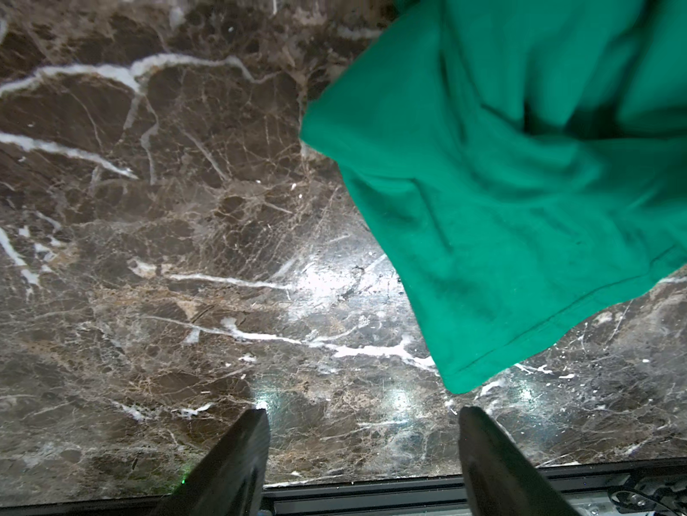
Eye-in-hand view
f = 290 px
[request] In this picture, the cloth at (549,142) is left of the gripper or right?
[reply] Right.
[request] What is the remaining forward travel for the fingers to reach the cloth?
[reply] 10.2 cm.
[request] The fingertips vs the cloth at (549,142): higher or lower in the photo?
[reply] Lower.
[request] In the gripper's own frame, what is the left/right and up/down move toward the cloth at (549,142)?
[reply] 10.1 cm to the right and 7.0 cm up.
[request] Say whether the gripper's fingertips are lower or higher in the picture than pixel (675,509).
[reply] Higher.
